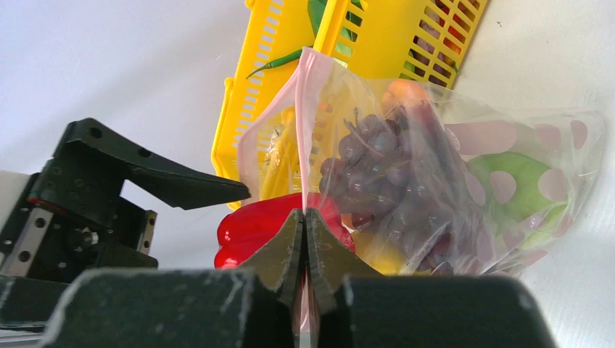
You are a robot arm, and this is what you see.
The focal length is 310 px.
Q: Report the depth value at the spot at 131,40.
A: The spot at 131,40 sits 26.4 in from the camera.
Q: How much distance separates the camera from the spot at 233,41?
A: The distance from the camera to the spot at 233,41 is 28.7 in.
Q: What depth does the camera see the green apple located at 508,188 at?
A: In camera coordinates, the green apple located at 508,188 has a depth of 11.1 in.
Q: Judging from the image, how far is the green apple located at 508,188 from the spot at 566,20?
A: The segment joining the green apple located at 508,188 and the spot at 566,20 has a length of 8.2 in.
Q: Report the point-to-point distance between the spot at 60,126 and the spot at 571,309.
A: Measured in 3D, the distance from the spot at 60,126 to the spot at 571,309 is 35.5 in.
Q: Say the depth of the spot at 381,24.
A: The distance from the camera to the spot at 381,24 comes out to 13.2 in.
Q: Say the depth of the spot at 60,126.
A: From where the picture was taken, the spot at 60,126 is about 26.8 in away.
Q: Tell me how far it is between the spot at 233,41 and the spot at 315,211.
A: A straight line from the spot at 233,41 to the spot at 315,211 would be 27.5 in long.
